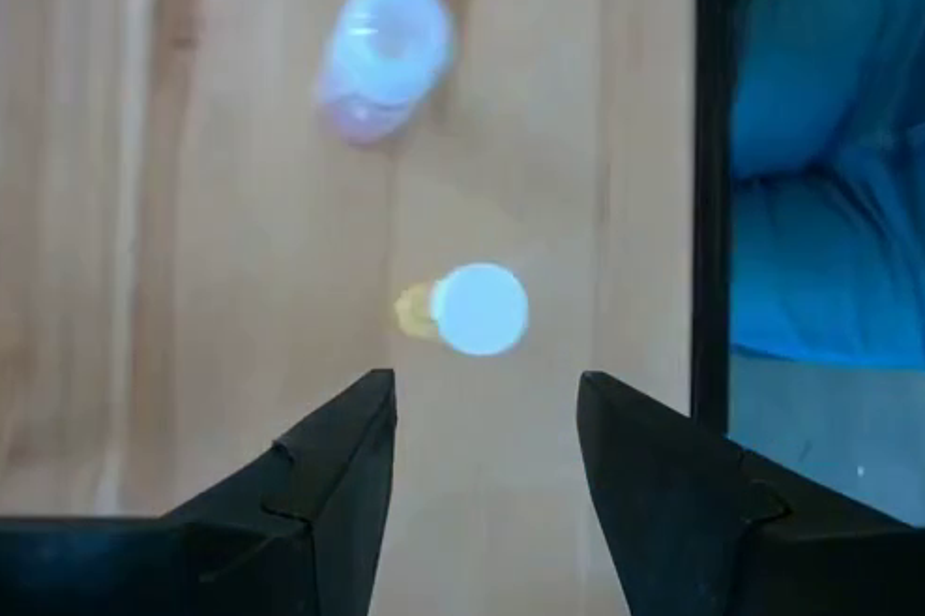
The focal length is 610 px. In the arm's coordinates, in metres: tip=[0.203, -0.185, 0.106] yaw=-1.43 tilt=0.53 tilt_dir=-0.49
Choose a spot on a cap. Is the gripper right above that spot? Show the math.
Cap: pixel (478, 298)
Where the gripper would land: (361, 368)
Error right in the image: about 0.017 m
Error up in the image: about 0.022 m
Image right, in the arm's axes = (cos(yaw), sin(yaw)) = (cos(-1.43), sin(-1.43)) = (0.140, -0.990)
Image up, in the arm's axes = (-sin(yaw), cos(yaw)) = (0.990, 0.140)
Move = error right * image right + error up * image up = 0.017 * (0.140, -0.990) + 0.022 * (0.990, 0.140) = (0.024, -0.014) m
Target = tip + move = (0.203, -0.185) + (0.024, -0.014) = (0.227, -0.199) m
Distance to move = sqrt(0.024^2 + (-0.014)^2) = 0.028 m
Lined up (within 0.02 m)? 0.028 >= 0.02, so no
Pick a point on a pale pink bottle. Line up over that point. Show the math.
Pale pink bottle: pixel (390, 49)
Where the gripper would land: (361, 368)
Error right in the image: about -0.004 m
Error up in the image: about 0.094 m
Image right, in the arm's axes = (cos(yaw), sin(yaw)) = (cos(-1.43), sin(-1.43)) = (0.140, -0.990)
Image up, in the arm's axes = (-sin(yaw), cos(yaw)) = (0.990, 0.140)
Move = error right * image right + error up * image up = -0.004 * (0.140, -0.990) + 0.094 * (0.990, 0.140) = (0.092, 0.017) m
Target = tip + move = (0.203, -0.185) + (0.092, 0.017) = (0.295, -0.168) m
Distance to move = sqrt(0.092^2 + 0.017^2) = 0.094 m
Already lined up (within 0.02 m)? 0.094 >= 0.02, so no
